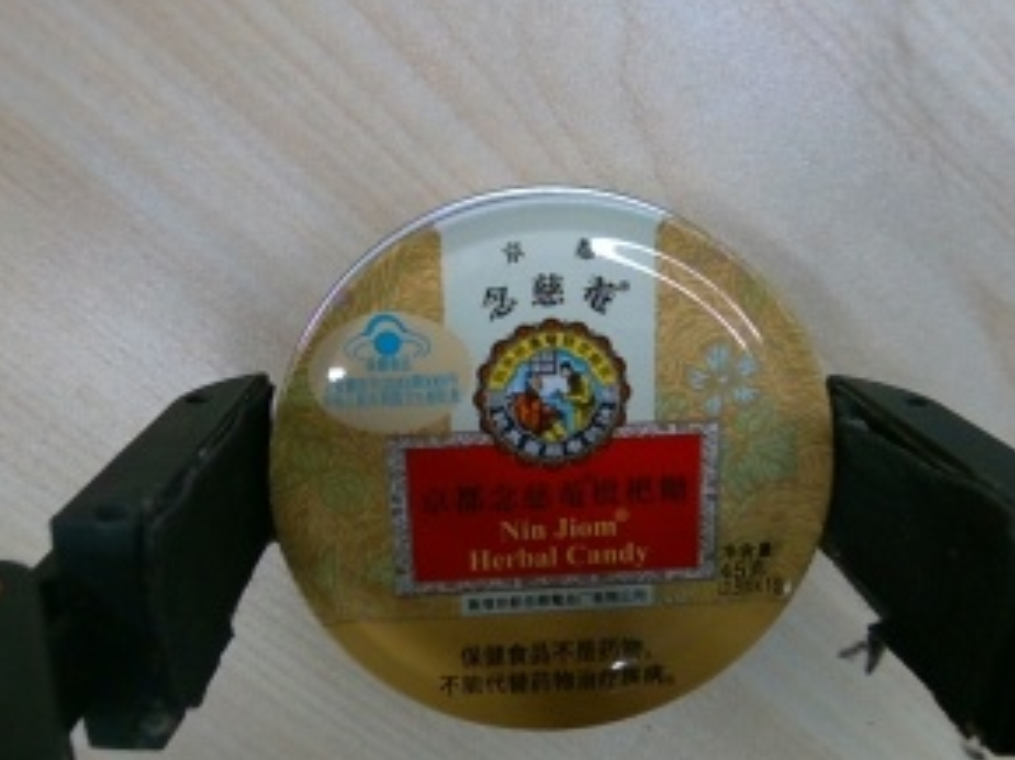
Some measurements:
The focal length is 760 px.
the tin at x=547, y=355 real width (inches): 2.2
